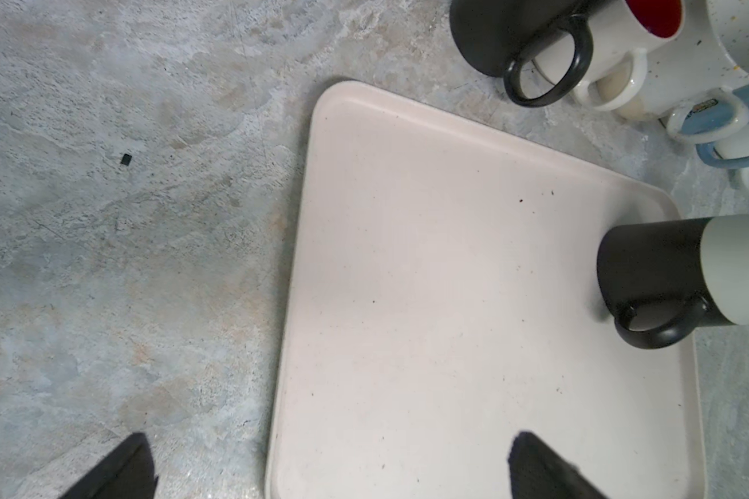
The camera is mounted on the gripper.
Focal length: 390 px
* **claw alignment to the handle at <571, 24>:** right 17 centimetres; up 9 centimetres
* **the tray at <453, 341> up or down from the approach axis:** down
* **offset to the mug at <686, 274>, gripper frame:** right 26 centimetres; down 6 centimetres; forward 17 centimetres
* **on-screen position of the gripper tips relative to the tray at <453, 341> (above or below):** below
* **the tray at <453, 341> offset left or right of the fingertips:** right 9 centimetres
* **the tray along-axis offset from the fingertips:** 15 centimetres
